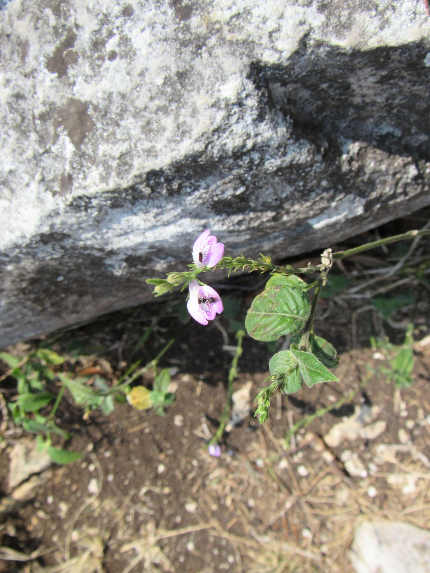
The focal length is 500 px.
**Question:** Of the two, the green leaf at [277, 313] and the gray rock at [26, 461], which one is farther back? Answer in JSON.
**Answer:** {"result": "gray rock"}

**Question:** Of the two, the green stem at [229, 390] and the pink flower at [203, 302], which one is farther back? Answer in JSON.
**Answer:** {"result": "green stem"}

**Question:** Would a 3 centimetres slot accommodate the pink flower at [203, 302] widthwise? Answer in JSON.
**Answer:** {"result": true}

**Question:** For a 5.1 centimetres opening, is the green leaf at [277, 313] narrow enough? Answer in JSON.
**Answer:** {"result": true}

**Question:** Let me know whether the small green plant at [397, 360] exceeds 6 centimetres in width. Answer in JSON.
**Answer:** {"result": false}

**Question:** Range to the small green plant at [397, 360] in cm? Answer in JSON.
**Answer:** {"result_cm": 38.6}

